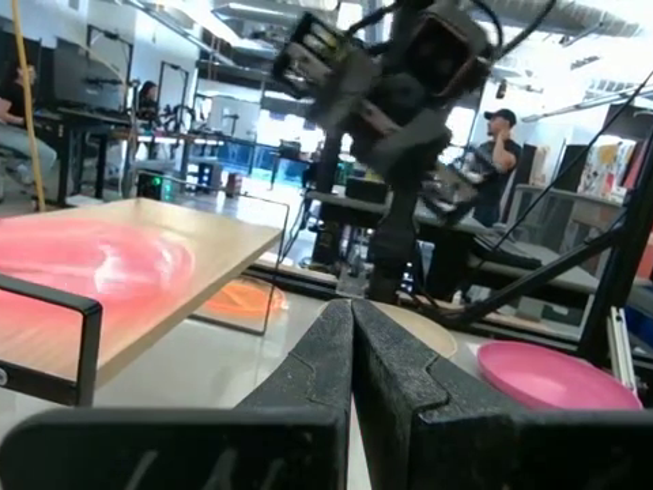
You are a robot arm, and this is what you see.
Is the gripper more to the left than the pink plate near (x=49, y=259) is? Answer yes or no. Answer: No
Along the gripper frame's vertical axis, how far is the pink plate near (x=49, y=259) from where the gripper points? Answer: The gripper should go 0.052 meters down.
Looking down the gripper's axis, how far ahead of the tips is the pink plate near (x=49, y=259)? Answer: About 0.178 meters, forward only.
